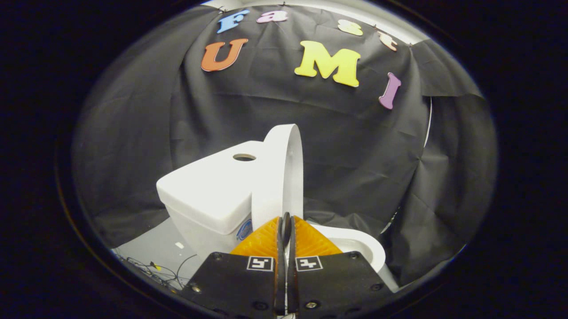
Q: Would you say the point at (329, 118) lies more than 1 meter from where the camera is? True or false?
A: False
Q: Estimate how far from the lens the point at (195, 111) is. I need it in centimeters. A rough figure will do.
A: 79 centimeters
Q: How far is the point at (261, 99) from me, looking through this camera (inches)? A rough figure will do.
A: 31 inches
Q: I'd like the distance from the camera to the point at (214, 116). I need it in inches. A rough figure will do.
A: 32 inches
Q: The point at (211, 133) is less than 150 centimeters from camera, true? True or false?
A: True
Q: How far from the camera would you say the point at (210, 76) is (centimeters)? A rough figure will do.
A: 69 centimeters
